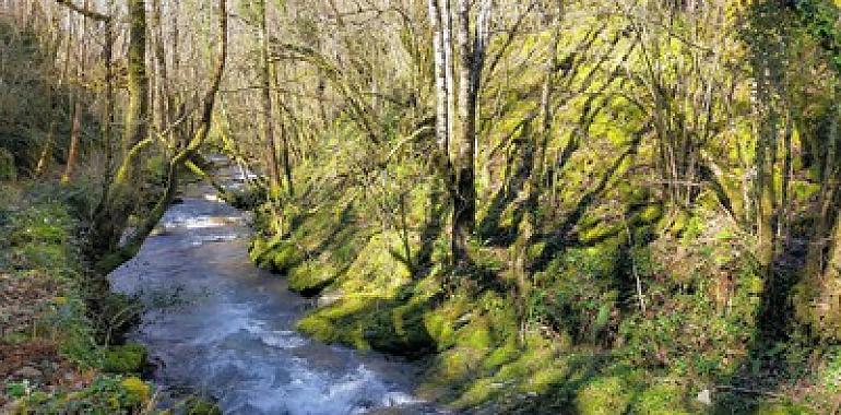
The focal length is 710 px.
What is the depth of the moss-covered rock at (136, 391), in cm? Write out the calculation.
Endpoints: (136, 376), (136, 406)
Physical size ≈ 27.8 cm
Size in pixels = 406 - 376 = 30 px
Depth = focal length * physical size / size in pixels = 710 * 27.8 / 30 = 657.9 cm
